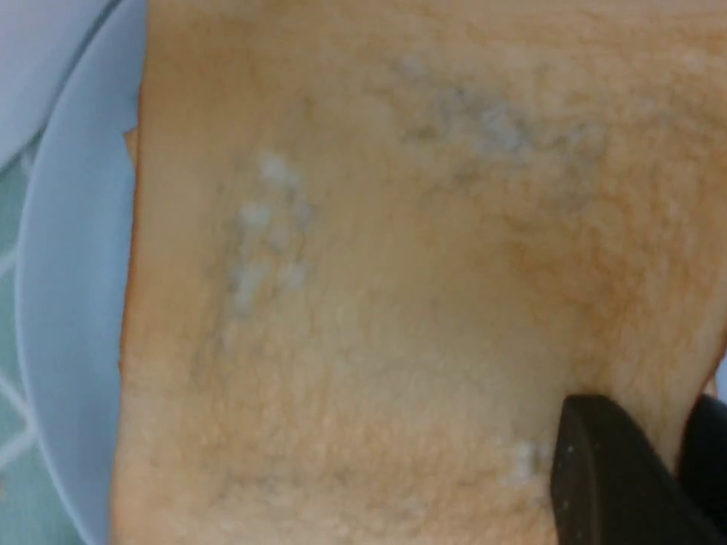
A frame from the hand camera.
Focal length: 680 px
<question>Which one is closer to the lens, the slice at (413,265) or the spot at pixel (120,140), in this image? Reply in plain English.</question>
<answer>The nearer to the camera, of the slice at (413,265) and the spot at pixel (120,140), is the slice at (413,265).</answer>
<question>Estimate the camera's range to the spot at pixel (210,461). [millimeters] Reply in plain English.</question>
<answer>Measured from the camera, the spot at pixel (210,461) is 115 mm away.</answer>
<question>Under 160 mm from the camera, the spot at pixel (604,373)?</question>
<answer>yep</answer>
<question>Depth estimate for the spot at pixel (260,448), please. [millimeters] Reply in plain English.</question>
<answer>The camera is separated from the spot at pixel (260,448) by 114 mm.</answer>
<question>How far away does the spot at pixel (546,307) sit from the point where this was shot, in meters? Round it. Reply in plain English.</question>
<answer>The camera is separated from the spot at pixel (546,307) by 0.10 m.</answer>
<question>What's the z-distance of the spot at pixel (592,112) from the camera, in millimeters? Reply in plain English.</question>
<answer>From the viewpoint of this photo, the spot at pixel (592,112) is 100 mm away.</answer>
